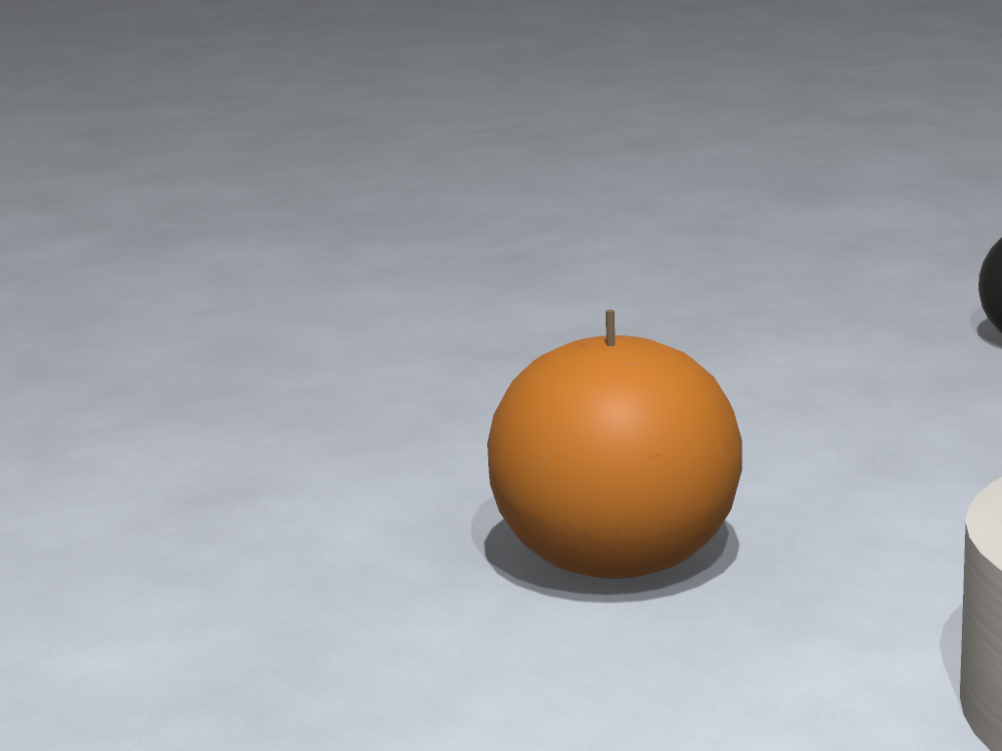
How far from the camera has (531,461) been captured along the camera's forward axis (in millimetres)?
537

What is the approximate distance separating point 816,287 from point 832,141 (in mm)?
297

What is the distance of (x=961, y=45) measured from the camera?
4.583 ft

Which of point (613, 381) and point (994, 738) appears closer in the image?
point (994, 738)

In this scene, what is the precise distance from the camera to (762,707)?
48.9 centimetres

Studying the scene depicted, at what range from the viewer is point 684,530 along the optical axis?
53.9 centimetres

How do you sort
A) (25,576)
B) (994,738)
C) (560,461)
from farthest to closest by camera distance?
(25,576)
(560,461)
(994,738)

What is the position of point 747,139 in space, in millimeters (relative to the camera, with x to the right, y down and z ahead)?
(143, -138, 1129)

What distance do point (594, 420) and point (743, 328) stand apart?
269 millimetres

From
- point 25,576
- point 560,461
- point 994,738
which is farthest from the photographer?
point 25,576

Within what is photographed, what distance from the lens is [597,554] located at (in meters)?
0.54

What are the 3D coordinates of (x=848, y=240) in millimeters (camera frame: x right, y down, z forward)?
(163, -64, 908)

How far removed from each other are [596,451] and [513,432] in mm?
28

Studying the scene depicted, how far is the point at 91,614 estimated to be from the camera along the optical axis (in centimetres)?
55.9

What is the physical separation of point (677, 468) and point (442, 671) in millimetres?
85

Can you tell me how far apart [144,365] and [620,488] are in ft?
1.01

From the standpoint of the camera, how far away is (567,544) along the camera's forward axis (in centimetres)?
54.0

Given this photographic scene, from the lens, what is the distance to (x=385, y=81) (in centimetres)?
136.8

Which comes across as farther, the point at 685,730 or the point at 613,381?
the point at 613,381

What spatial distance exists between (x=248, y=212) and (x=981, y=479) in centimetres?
50.1

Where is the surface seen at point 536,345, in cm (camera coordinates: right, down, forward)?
(1.4, -1.2, 77.8)

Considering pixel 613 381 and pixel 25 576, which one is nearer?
pixel 613 381

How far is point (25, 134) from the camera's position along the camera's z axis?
4.090ft
